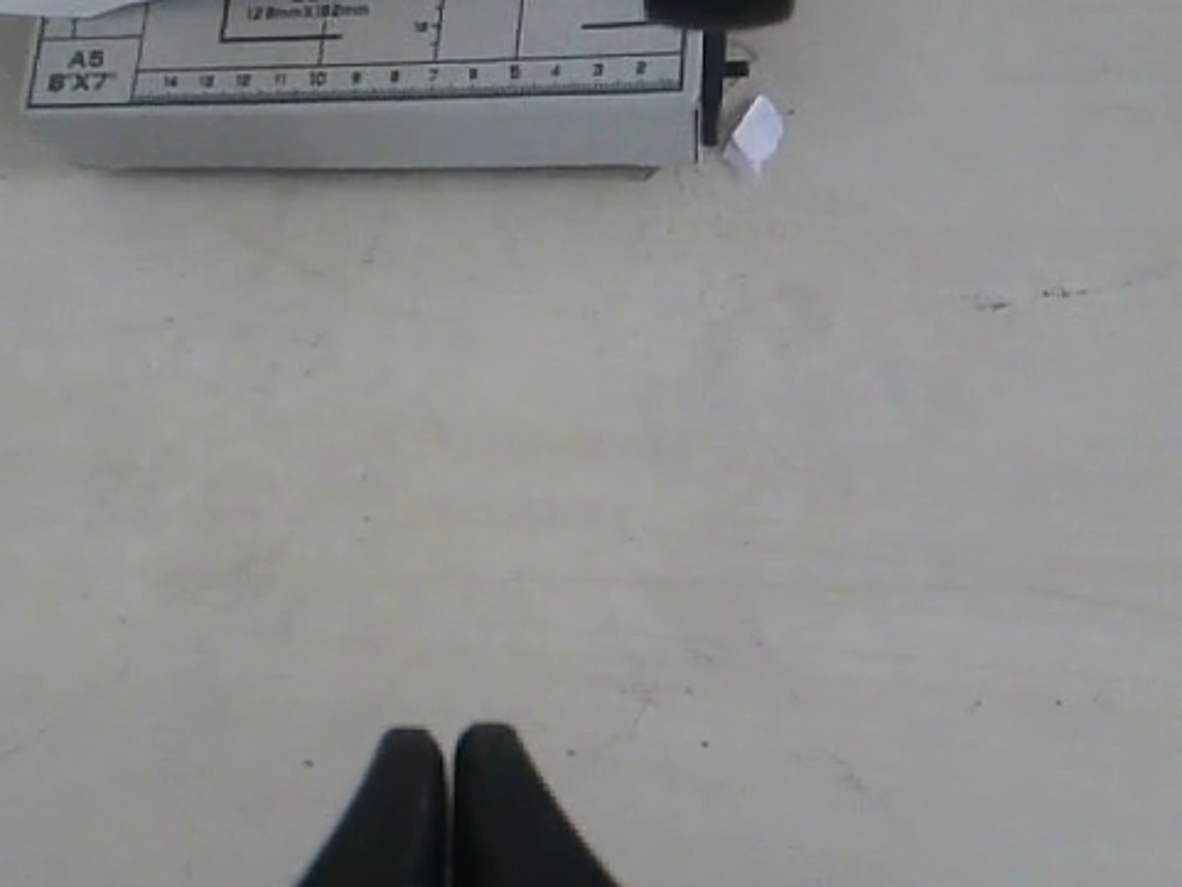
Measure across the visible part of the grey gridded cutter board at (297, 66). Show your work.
Real size: about 17.5 cm
Edges: (33, 66), (699, 66)
Size in the image = 699 - 33 = 666 px
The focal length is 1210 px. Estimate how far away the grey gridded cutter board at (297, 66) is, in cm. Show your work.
Depth = focal length * real size / size in the image = 1210 * 17.5 / 666 = 31.8 cm
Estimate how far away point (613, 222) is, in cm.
32.2
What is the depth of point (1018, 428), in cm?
28.7
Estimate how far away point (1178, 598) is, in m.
0.271
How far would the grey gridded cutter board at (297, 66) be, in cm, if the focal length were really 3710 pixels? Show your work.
Depth = focal length * real size / size in the image = 3710 * 17.5 / 666 = 97.5 cm
